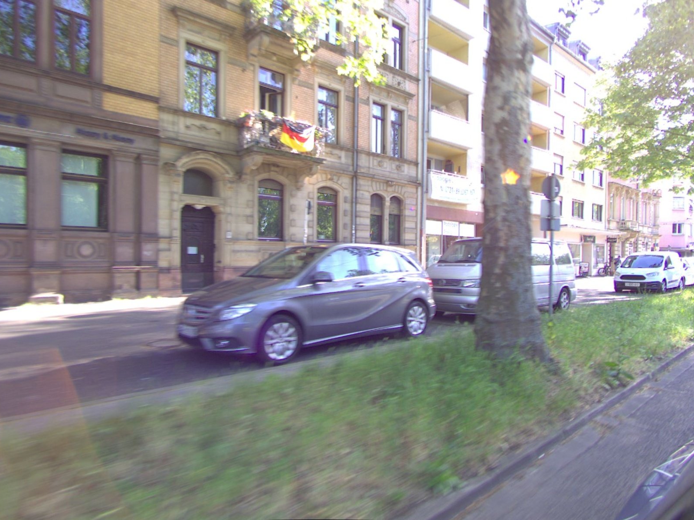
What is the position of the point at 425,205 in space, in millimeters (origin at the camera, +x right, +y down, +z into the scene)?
(3609, -2453, 20253)

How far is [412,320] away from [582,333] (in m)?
2.67

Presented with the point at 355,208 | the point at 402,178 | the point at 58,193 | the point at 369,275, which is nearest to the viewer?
the point at 369,275

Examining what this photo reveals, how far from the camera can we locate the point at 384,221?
1864 centimetres

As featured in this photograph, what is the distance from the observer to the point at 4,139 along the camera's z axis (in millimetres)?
9939

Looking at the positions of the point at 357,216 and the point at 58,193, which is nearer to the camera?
the point at 58,193

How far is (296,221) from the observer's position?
15487mm

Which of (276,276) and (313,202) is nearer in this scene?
(276,276)

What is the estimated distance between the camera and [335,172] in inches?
657

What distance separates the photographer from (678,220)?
201 feet

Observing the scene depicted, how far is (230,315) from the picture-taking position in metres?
5.23

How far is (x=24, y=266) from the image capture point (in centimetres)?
1012

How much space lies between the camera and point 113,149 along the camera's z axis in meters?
11.3

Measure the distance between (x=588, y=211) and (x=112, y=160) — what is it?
33.7 m

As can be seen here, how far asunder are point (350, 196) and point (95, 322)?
11.0 metres

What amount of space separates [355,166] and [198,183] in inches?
252

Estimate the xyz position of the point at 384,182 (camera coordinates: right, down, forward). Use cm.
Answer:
(159, -317, 1835)

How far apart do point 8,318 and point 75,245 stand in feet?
10.2

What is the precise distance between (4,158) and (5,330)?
528 centimetres

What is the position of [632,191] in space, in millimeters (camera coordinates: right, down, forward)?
(26015, -6016, 40875)

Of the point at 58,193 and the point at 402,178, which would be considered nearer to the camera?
the point at 58,193

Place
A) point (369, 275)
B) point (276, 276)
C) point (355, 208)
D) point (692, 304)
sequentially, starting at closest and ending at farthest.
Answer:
1. point (276, 276)
2. point (369, 275)
3. point (692, 304)
4. point (355, 208)

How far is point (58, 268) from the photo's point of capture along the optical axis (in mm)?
10447
